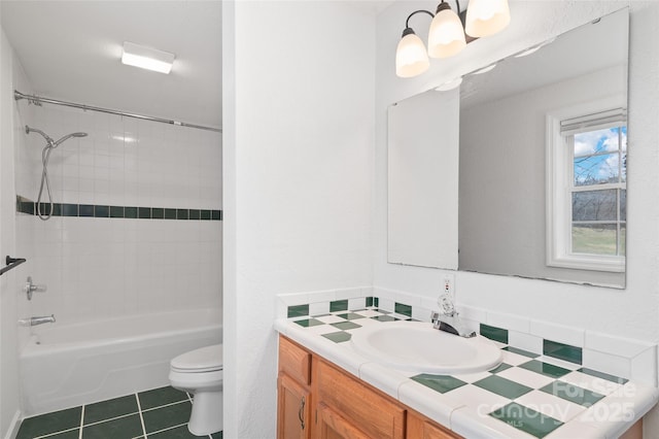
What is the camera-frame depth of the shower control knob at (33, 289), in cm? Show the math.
Opposite edges: (26, 297), (45, 286)
True size parallel to the image plane ≈ 15.2 cm
Size in the image = √((45 - 26)² + (297 - 286)²) = 22 px
Focal length ≈ 360 px
Distance from the camera = focal length × true size / size in the image = 360 × 15.2 / 22 = 248.7 cm
